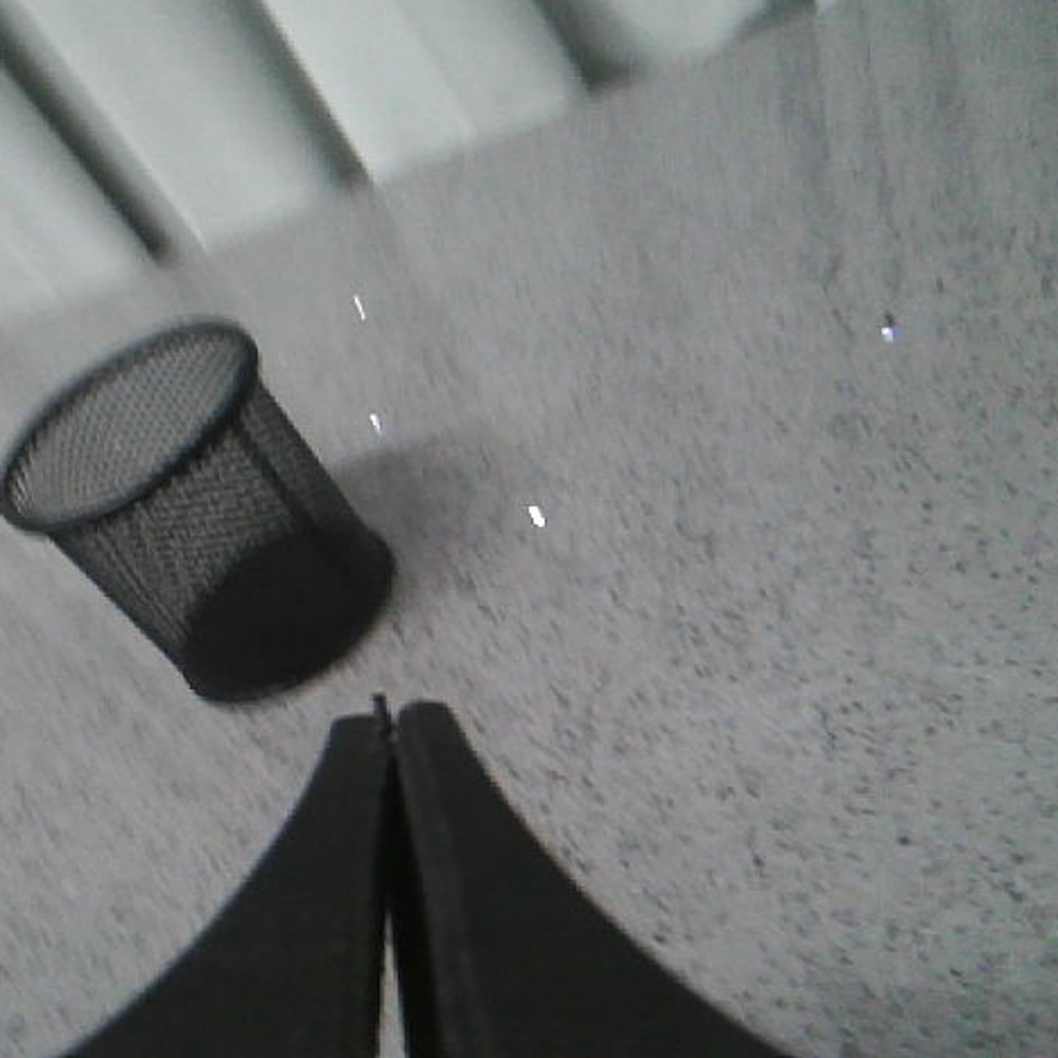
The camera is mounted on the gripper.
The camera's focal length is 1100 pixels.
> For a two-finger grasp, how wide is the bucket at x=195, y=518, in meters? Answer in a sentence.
The bucket at x=195, y=518 measures 0.074 meters across.
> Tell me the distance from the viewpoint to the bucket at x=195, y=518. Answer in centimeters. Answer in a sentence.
The distance from the camera to the bucket at x=195, y=518 is 30.9 centimeters.
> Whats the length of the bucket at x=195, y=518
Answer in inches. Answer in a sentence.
Judging from the image, the bucket at x=195, y=518 is about 4.8 inches long.
